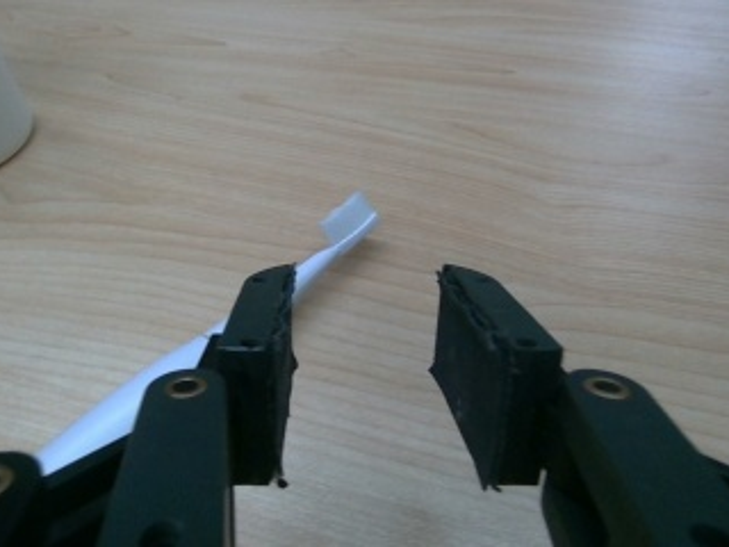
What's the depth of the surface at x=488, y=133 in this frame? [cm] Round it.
25
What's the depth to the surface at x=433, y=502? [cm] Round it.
14
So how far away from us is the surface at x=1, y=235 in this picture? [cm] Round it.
20
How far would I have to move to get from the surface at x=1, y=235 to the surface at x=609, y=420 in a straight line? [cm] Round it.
24
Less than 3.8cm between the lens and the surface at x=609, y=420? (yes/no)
No
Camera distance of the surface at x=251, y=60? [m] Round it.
0.29
